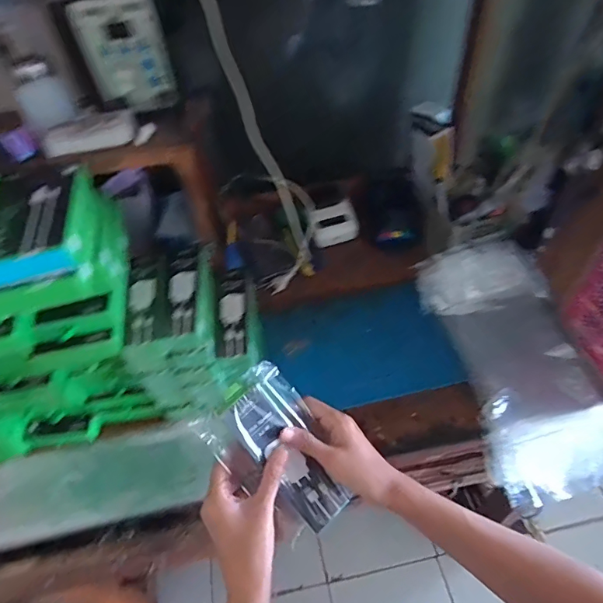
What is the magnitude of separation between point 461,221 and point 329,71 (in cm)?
92.3

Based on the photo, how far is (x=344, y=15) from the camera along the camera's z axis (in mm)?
1194

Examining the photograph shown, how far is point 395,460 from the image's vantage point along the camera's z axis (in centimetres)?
55.9

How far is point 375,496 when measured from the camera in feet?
1.251

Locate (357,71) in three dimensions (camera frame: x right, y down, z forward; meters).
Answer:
(0.164, -0.680, 1.283)

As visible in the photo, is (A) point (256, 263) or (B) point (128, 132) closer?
(B) point (128, 132)

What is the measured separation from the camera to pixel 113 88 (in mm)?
502

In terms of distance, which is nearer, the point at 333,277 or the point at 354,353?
the point at 354,353

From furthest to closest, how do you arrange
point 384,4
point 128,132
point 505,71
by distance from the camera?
point 384,4
point 505,71
point 128,132

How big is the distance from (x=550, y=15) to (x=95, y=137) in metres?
0.614

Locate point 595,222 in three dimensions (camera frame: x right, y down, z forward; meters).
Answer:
(0.329, -0.088, 0.486)

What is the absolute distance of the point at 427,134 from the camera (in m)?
0.695

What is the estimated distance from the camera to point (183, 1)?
451 millimetres

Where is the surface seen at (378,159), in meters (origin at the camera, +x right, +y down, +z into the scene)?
(0.253, -0.469, 1.433)

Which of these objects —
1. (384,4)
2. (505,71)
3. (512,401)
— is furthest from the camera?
(384,4)

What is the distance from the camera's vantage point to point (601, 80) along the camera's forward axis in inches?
18.86

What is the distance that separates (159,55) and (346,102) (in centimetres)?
101.4

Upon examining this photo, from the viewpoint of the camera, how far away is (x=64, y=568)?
1.676 feet

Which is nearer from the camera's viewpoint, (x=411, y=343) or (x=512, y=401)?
(x=512, y=401)

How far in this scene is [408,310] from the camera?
2.275 ft

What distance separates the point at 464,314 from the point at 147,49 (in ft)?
1.816

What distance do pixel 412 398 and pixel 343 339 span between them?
0.531 ft

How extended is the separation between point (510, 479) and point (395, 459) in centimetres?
14.8
